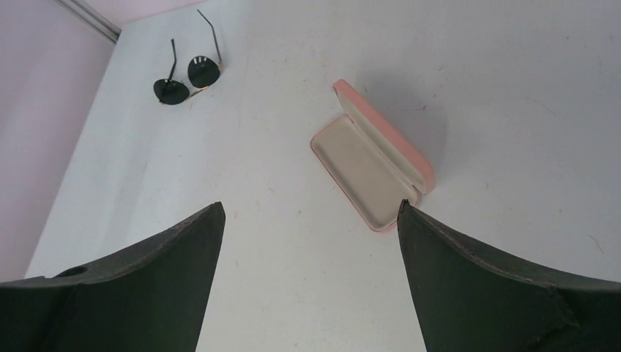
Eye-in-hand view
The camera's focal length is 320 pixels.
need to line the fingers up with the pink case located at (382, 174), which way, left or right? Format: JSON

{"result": "right"}

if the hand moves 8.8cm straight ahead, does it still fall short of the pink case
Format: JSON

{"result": true}

